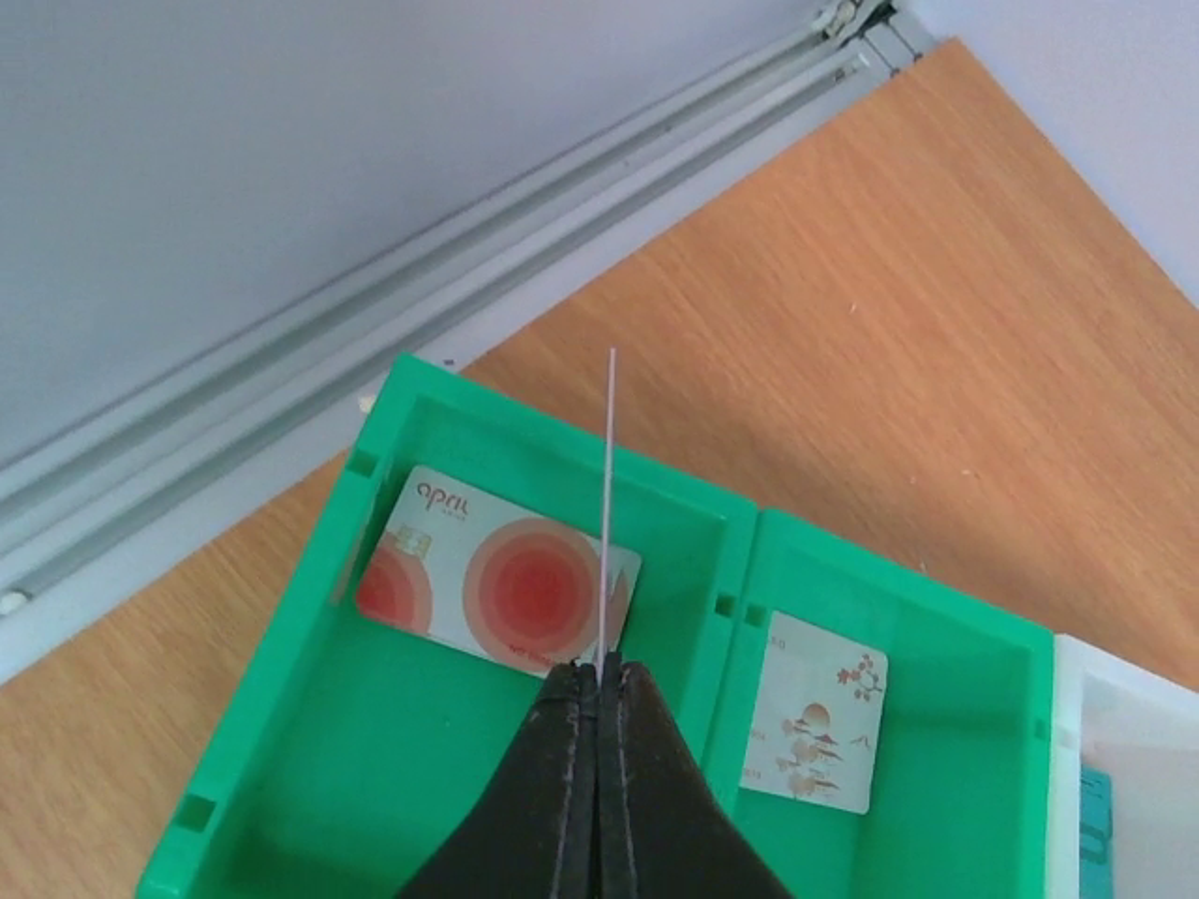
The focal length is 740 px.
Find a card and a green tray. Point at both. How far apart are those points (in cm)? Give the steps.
Card: pixel (821, 688), depth: about 29.3 cm
Green tray: pixel (364, 731), depth: about 24.6 cm
Difference in the image plane: about 16.9 cm
Depth difference = 29.3 - 24.6 = 4.7 cm
Distance = sqrt(difference in the image plane^2 + depth difference^2) = sqrt(16.9^2 + 4.7^2) = 17.5 cm
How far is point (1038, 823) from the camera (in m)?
0.230
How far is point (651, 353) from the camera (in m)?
0.330
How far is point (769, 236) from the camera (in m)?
0.373
